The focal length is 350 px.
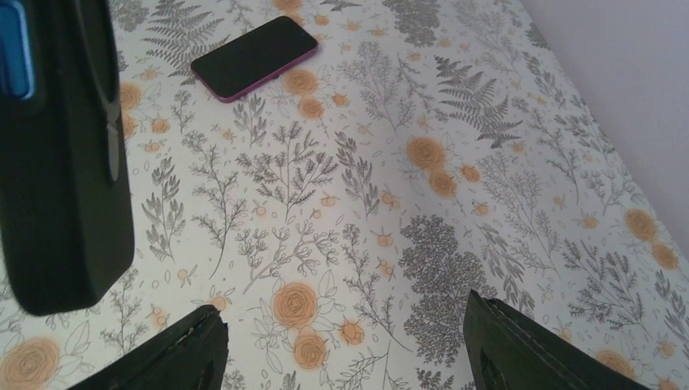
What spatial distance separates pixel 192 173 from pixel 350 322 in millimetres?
212

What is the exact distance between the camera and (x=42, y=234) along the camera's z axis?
0.06 meters

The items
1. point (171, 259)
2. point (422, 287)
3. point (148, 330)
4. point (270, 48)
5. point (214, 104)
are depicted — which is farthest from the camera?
point (270, 48)

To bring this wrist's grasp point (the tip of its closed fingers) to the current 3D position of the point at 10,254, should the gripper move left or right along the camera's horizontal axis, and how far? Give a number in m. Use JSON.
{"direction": "left", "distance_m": 0.063}

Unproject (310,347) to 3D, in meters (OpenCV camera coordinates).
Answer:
(-0.030, 0.127, 0.297)

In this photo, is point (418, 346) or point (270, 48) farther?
point (270, 48)

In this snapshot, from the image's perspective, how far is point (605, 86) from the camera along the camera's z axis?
18.20 inches

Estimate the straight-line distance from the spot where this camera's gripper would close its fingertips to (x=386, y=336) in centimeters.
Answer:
23.5

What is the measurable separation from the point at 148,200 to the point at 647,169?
0.57 meters

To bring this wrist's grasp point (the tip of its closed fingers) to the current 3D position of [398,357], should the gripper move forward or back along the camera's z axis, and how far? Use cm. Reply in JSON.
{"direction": "forward", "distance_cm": 20.9}

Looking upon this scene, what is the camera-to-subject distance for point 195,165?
354mm

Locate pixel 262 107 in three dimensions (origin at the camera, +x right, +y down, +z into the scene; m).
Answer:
(-0.095, -0.103, 0.396)

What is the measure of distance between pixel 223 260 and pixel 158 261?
56 millimetres

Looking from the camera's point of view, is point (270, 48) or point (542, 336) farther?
point (270, 48)

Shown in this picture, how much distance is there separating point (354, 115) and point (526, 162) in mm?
214

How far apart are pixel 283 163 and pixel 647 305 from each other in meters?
0.41

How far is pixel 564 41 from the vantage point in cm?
50.9

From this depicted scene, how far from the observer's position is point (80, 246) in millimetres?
68

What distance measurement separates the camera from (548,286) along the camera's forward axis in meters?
0.35

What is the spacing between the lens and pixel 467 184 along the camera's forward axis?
1.289 feet

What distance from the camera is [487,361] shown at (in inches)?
3.62

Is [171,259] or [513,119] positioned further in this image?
[513,119]

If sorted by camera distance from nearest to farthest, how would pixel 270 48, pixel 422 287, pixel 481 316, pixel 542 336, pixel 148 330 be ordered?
pixel 542 336 < pixel 481 316 < pixel 148 330 < pixel 422 287 < pixel 270 48

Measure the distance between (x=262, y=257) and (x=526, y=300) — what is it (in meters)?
0.26

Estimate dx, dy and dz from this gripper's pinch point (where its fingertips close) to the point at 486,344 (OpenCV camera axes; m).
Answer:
(0.035, 0.005, -0.004)

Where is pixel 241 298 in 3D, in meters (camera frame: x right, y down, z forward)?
(-0.092, 0.088, 0.306)

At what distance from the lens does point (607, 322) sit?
1.134 ft
